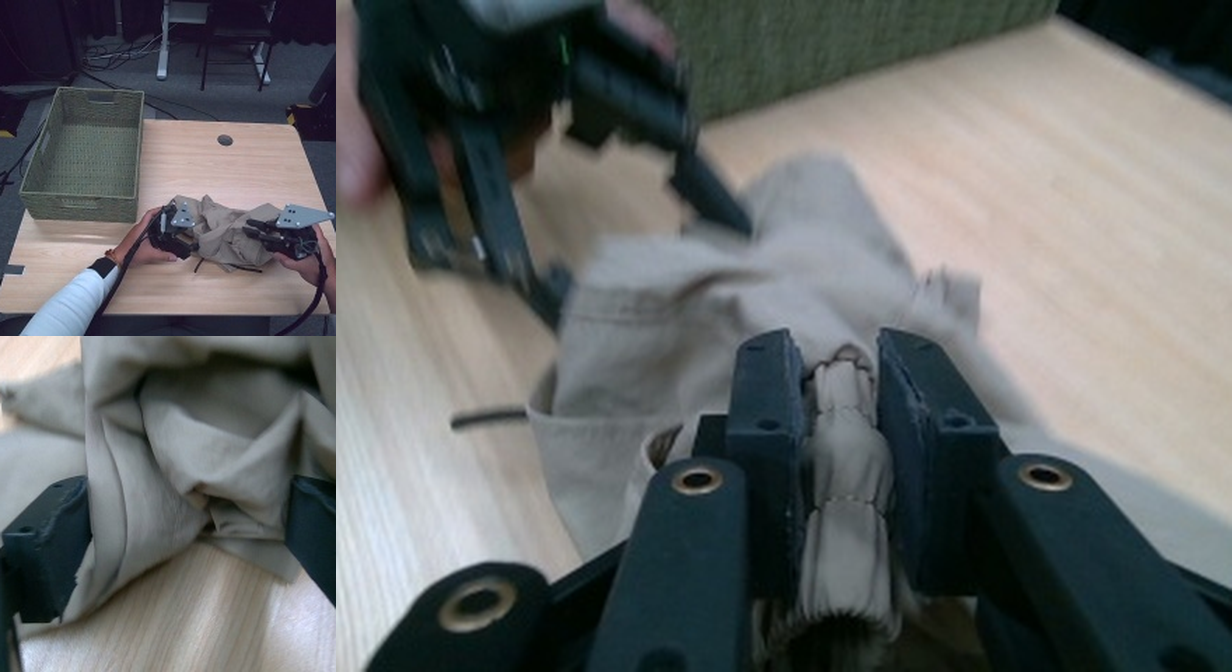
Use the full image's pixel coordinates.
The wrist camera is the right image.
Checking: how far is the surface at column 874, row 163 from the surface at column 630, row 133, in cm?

Approximately 16.8 cm.

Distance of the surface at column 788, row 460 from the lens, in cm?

Approximately 7.6 cm.

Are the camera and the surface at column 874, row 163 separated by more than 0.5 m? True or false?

False.

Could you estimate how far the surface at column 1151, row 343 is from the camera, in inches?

Approximately 11.2 in.

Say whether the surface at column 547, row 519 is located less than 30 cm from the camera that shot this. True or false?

True.

